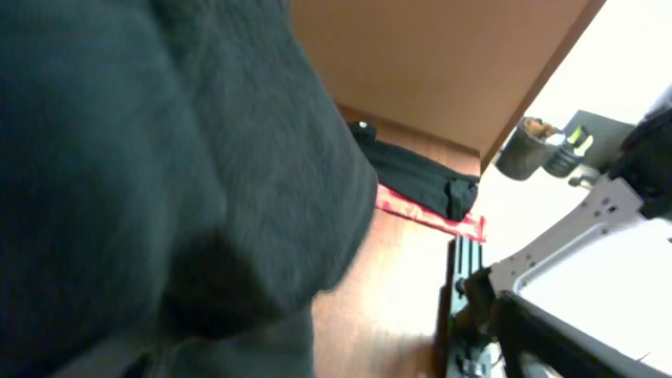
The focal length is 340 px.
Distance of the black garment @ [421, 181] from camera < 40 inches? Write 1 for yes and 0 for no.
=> 1
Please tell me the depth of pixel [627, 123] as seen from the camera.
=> 91.2 inches.
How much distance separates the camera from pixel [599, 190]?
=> 13.7 inches.
